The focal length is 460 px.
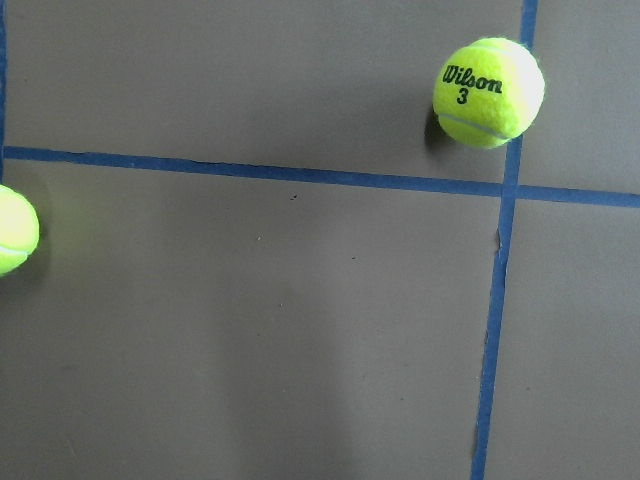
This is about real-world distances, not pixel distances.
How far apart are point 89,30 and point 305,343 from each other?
296mm

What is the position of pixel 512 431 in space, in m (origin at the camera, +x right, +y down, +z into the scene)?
(0.145, 0.147, 0.351)

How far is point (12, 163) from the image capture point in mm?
371

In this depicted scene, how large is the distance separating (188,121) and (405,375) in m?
0.257

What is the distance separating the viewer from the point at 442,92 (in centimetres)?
29.6

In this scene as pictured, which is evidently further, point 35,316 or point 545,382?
point 35,316

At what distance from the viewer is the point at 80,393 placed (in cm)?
37.8

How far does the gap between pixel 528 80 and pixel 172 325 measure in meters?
0.306

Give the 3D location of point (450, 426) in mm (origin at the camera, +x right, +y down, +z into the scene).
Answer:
(99, 144, 355)

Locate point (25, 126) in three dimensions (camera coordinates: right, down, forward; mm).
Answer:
(-236, -90, 368)

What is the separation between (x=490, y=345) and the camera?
13.73 inches

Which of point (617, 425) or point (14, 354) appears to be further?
point (14, 354)

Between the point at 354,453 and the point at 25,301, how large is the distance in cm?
29.3

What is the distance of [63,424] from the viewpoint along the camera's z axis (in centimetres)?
38.1

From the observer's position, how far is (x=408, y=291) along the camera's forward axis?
35.1cm

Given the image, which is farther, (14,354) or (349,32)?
(14,354)

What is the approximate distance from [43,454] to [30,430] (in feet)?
0.075

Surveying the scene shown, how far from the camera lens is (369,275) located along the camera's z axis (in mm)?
353

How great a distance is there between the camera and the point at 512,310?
0.346 m

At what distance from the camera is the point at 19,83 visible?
366 millimetres

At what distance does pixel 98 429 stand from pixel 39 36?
0.319 meters
